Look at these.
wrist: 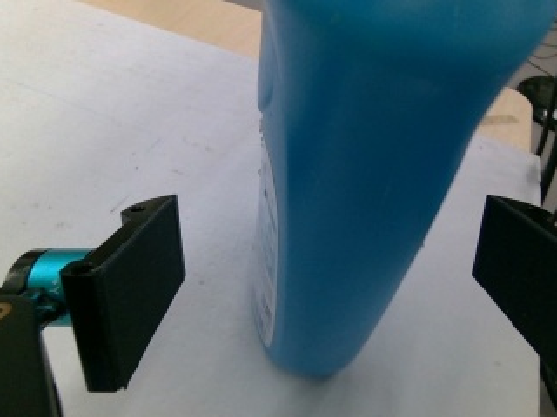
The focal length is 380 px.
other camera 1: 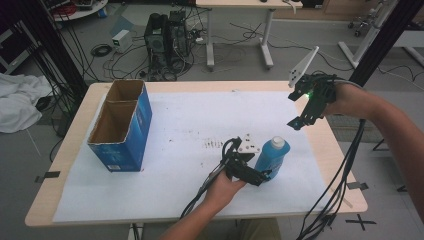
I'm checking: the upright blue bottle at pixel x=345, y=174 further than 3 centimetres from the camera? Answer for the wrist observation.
Yep.
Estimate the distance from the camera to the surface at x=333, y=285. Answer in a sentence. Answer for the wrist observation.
It's roughly 10.3 centimetres from the lens.
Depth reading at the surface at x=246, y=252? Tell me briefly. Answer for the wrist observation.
Somewhere near 20.8 centimetres.
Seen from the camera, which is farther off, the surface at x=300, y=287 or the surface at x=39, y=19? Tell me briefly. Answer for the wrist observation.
The surface at x=39, y=19.
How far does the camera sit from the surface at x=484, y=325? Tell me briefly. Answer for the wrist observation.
Roughly 19.0 centimetres from the viewpoint.
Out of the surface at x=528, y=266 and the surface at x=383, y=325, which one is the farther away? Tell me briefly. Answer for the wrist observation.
Looks like the surface at x=383, y=325.
